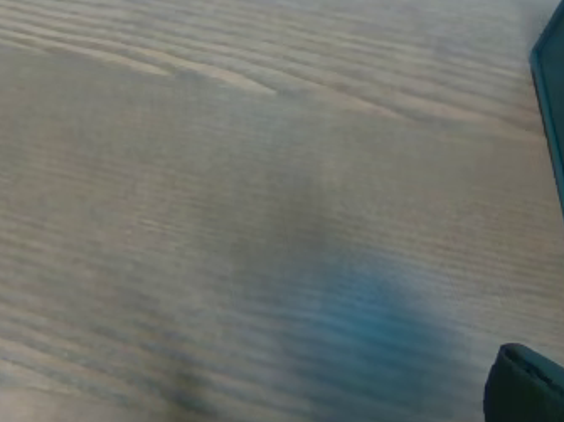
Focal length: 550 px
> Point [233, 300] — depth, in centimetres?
approx. 23.2 centimetres
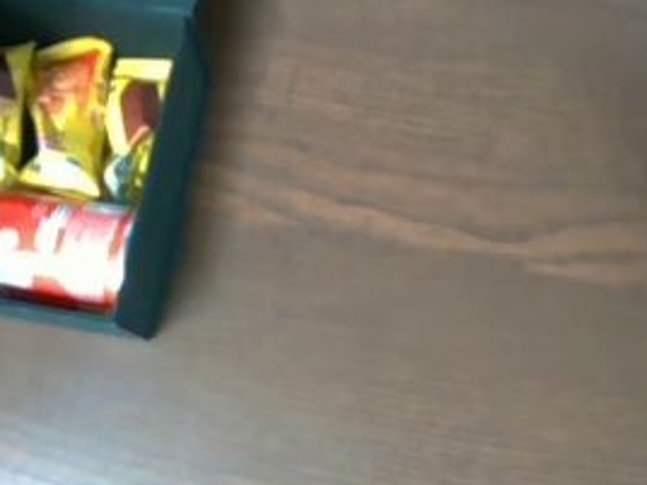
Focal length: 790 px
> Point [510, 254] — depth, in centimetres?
approx. 49.4 centimetres
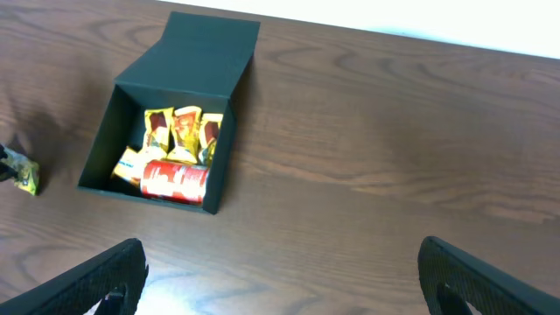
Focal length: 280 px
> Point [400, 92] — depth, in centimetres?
approx. 55.3 centimetres
